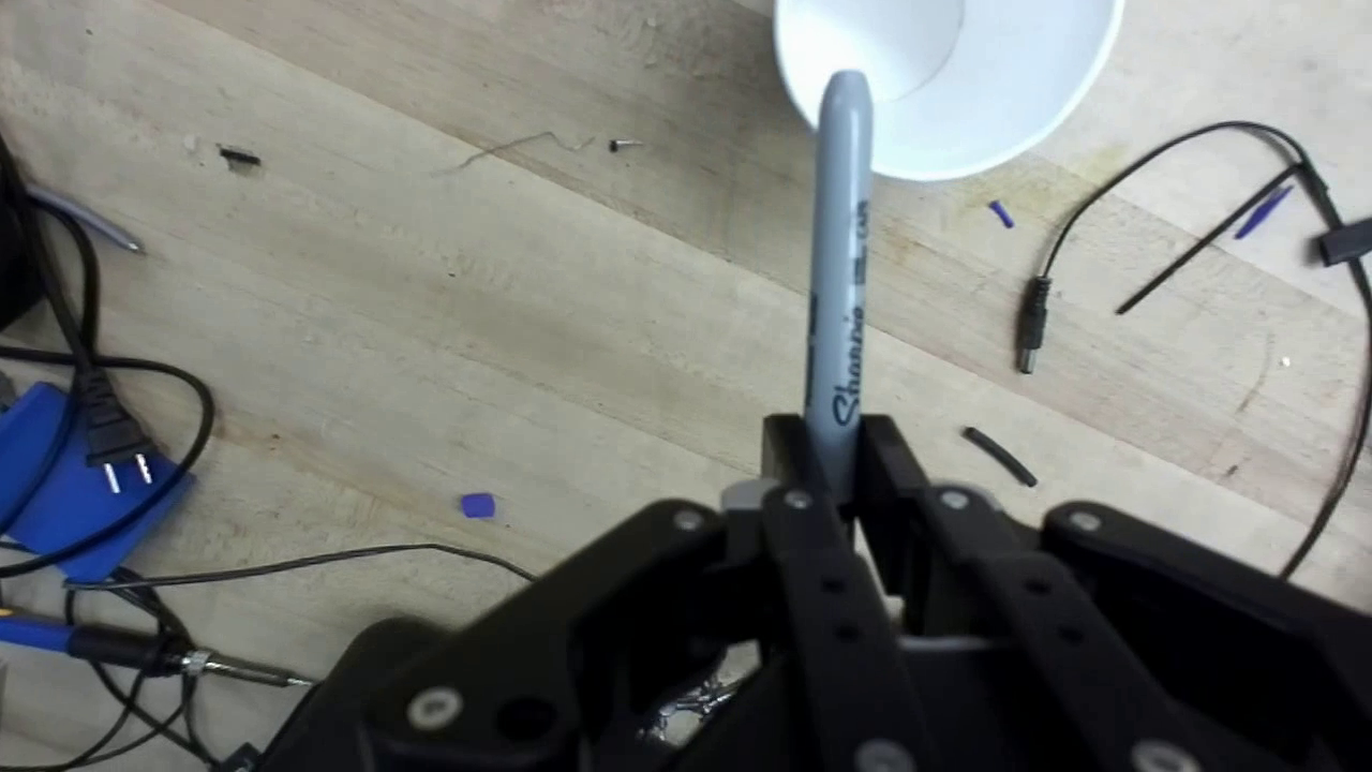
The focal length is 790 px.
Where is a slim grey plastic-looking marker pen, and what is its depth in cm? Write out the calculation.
Position in the image: (840, 267)
Edge pixels: (810, 285), (865, 288)
Size in the image = √((865 - 810)² + (288 - 285)²) = 55 px
Actual size ≈ 1.1 cm
Distance from the camera = focal length × actual size / size in the image = 790 × 1.1 / 55 = 15.8 cm
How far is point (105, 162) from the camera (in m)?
0.332
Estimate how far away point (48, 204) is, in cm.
33.3
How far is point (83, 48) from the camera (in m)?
0.315
